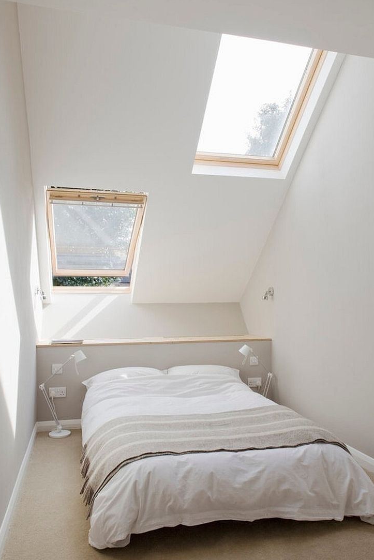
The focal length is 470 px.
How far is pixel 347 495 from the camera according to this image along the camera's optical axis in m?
2.27

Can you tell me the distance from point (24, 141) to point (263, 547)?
271cm

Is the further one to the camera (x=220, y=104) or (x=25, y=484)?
(x=220, y=104)

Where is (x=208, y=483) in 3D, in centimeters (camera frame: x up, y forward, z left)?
(-93, 215, -10)

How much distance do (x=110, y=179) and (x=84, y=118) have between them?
62 cm

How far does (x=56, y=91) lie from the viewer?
3.06 metres

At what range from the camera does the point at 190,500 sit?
2.10 m

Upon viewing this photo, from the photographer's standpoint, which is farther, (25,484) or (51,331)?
(51,331)

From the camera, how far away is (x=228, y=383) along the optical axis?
3682 mm

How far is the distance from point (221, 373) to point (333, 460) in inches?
67.7

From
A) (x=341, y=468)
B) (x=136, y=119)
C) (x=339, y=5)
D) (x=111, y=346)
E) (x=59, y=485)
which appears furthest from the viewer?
(x=111, y=346)

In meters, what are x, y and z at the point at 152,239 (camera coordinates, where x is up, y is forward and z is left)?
(0.36, 4.26, 0.31)

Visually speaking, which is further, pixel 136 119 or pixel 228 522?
pixel 136 119

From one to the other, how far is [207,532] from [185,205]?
2576 millimetres

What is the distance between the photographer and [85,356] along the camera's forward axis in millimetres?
3683

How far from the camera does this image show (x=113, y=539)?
2.00 metres

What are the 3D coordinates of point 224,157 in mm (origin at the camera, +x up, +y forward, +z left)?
(1000, 3862, -308)

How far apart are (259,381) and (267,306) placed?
2.31 feet

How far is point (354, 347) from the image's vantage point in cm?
307

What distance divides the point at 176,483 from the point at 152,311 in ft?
9.21

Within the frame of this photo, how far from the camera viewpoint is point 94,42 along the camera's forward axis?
280 centimetres

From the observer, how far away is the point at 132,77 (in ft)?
9.95

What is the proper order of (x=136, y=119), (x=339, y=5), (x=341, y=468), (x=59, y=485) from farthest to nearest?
(x=136, y=119)
(x=59, y=485)
(x=341, y=468)
(x=339, y=5)
